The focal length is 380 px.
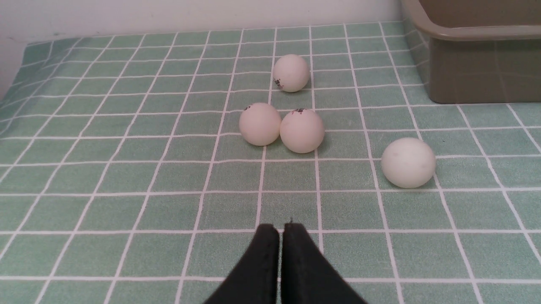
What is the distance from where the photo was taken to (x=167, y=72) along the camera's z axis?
443 mm

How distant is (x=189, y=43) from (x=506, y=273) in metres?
0.416

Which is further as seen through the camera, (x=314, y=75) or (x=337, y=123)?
(x=314, y=75)

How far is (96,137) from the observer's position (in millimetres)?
366

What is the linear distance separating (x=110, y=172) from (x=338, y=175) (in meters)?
0.195

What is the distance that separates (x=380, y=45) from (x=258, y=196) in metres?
0.261

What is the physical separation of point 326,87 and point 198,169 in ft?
0.540

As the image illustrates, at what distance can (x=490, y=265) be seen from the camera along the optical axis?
0.808ft

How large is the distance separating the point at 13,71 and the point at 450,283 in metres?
0.516

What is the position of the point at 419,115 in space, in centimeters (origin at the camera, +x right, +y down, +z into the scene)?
(13.7, -3.9, 35.8)

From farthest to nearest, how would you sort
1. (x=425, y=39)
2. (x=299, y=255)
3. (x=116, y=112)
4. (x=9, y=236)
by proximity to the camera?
(x=116, y=112) > (x=425, y=39) > (x=9, y=236) > (x=299, y=255)

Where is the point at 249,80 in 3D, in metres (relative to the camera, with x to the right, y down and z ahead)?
(-0.025, -0.084, 0.421)

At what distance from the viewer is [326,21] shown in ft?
1.663

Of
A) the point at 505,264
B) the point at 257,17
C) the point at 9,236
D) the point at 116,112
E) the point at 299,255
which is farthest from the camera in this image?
the point at 257,17

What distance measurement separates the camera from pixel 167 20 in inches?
20.19

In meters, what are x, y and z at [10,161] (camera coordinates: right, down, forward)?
(-0.238, 0.004, 0.348)

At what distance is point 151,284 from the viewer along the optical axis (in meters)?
0.253

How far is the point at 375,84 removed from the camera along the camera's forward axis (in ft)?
1.306

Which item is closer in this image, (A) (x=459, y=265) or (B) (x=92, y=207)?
(A) (x=459, y=265)

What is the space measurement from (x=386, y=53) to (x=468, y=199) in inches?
8.47

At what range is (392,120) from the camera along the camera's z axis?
0.356 meters

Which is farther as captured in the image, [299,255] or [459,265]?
[459,265]

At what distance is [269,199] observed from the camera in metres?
0.299
